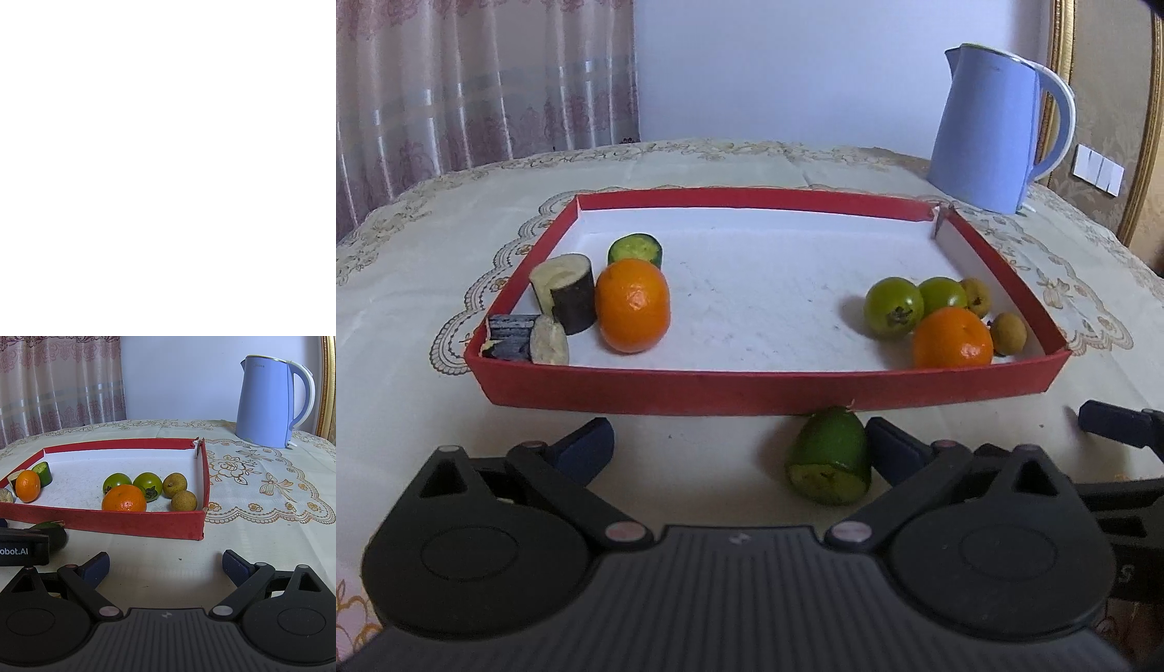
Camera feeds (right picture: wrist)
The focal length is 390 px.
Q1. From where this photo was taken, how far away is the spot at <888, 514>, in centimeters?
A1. roughly 6.4 centimeters

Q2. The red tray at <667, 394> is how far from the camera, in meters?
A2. roughly 0.150 meters

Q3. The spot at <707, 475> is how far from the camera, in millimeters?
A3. roughly 144 millimeters

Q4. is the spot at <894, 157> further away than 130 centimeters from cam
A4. no

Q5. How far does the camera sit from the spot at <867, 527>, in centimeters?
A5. roughly 6.0 centimeters

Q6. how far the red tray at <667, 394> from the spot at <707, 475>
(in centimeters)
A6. roughly 3.6 centimeters

